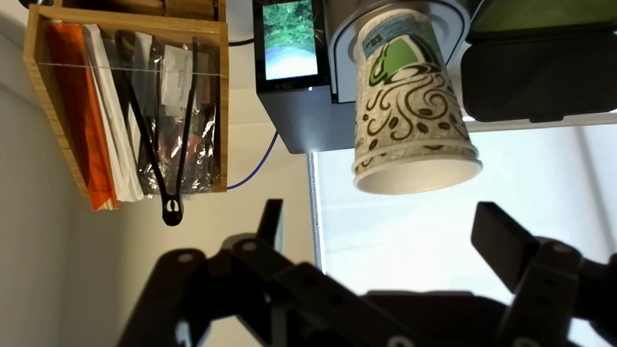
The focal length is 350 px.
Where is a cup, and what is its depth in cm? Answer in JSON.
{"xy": [416, 152], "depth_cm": 21.6}
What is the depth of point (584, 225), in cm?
107.3
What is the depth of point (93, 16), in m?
0.323
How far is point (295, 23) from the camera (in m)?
0.394
